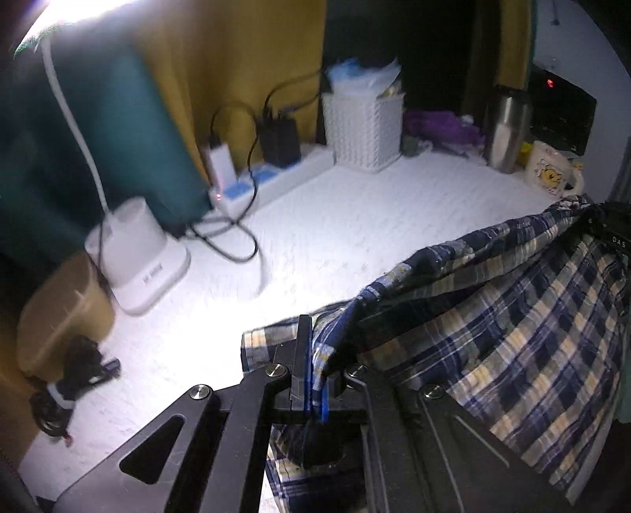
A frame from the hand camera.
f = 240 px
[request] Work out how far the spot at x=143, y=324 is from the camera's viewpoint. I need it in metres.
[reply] Approx. 0.190 metres.
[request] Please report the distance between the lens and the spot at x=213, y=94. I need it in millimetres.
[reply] Approx. 220 millimetres.
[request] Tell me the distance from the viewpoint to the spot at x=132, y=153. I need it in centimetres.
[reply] Approx. 16.3 centimetres.
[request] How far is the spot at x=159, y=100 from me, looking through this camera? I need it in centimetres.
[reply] Approx. 14.3 centimetres.
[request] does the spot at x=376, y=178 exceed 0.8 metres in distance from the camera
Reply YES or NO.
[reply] NO.
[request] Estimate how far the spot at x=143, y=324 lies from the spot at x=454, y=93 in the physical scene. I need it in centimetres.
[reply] Approx. 84.3 centimetres.
